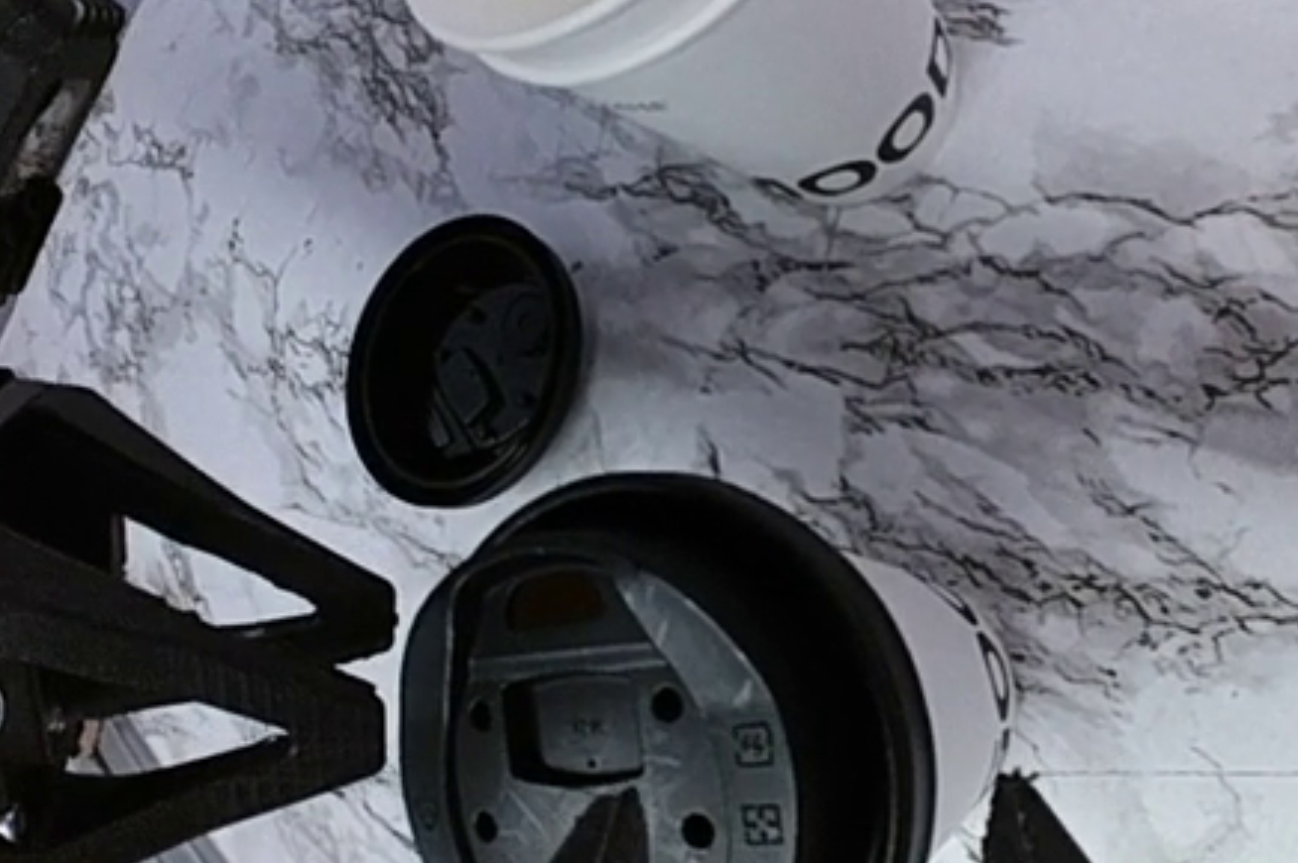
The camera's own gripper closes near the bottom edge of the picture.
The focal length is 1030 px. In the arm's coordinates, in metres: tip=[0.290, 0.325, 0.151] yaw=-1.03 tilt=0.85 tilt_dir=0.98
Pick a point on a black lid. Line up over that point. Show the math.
Black lid: pixel (465, 349)
Where the gripper would land: (924, 787)
Error right in the image ≈ -0.182 m
Error up in the image ≈ 0.105 m
Image right, in the arm's axes = (cos(yaw), sin(yaw)) = (cos(-1.03), sin(-1.03)) = (0.515, -0.857)
Image up, in the arm's axes = (-sin(yaw), cos(yaw)) = (0.857, 0.515)
Move = error right * image right + error up * image up = -0.182 * (0.515, -0.857) + 0.105 * (0.857, 0.515) = (-0.004, 0.210) m
New position = tip + move = (0.290, 0.325) + (-0.004, 0.210) = (0.286, 0.535) m
Distance to move = sqrt((-0.004)^2 + 0.210^2) = 0.210 m
Lined up already (within 0.02 m)? 0.210 >= 0.02, so no
